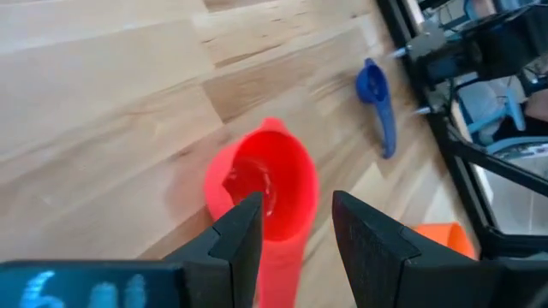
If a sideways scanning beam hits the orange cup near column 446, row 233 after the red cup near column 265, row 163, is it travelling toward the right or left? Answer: Right.
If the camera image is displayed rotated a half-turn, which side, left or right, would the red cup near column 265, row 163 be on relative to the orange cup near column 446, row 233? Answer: Right.
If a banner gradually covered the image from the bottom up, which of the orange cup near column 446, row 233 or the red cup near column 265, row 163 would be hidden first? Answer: The orange cup.
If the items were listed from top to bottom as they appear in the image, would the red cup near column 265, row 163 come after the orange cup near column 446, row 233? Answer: No.
